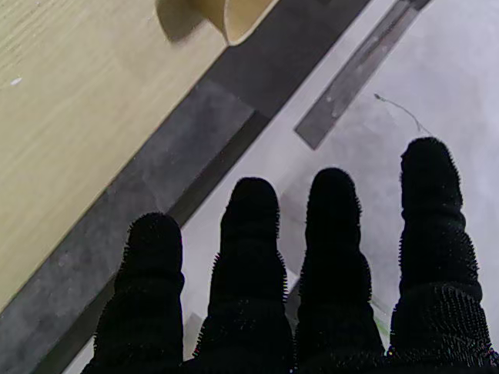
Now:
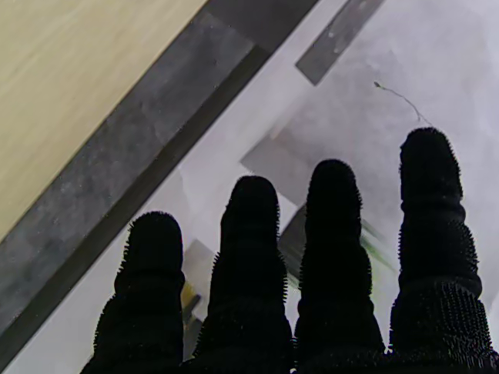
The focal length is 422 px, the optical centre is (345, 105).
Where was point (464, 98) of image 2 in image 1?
[463, 159]
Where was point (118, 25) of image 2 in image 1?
[121, 101]
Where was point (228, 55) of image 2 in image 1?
[228, 121]
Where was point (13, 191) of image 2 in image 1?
[10, 267]
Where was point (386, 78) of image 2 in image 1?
[385, 140]
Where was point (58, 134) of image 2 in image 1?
[58, 208]
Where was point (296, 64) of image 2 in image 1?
[295, 128]
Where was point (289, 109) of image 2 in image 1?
[288, 174]
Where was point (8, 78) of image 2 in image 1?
[10, 161]
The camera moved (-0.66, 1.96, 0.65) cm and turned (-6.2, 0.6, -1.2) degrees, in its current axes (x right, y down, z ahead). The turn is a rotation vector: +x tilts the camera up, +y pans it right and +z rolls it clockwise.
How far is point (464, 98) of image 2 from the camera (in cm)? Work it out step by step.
In image 1: (463, 159)
Lens distortion: small
With the camera's turn undone = (463, 159) rotated by (6.2, -0.6, 1.2) degrees = (457, 115)
Parallax in y = 115 − 98 = 17 px
Pixels from centre = 115 − 105 = 10 px
Depth = (focal length × move down − pixels from centre × move ahead) ÷ parallax = (422 × 1.96 − 10 × 0.65) ÷ 17 = (827.12 − 6.5) ÷ 17 = 820.62 ÷ 17 = 48.3 cm
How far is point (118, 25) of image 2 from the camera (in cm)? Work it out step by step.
In image 1: (121, 101)
Lens distortion: small
With the camera's turn undone = (121, 101) rotated by (6.2, -0.6, 1.2) degrees = (114, 50)
Parallax in y = 50 − 25 = 25 px
Pixels from centre = 50 − 105 = -55 px
Depth = (focal length × move down − pixels from centre × move ahead) ÷ parallax = (422 × 1.96 − (-55) × 0.65) ÷ 25 = (827.12 − (-35.75)) ÷ 25 = 862.87 ÷ 25 = 34.5 cm
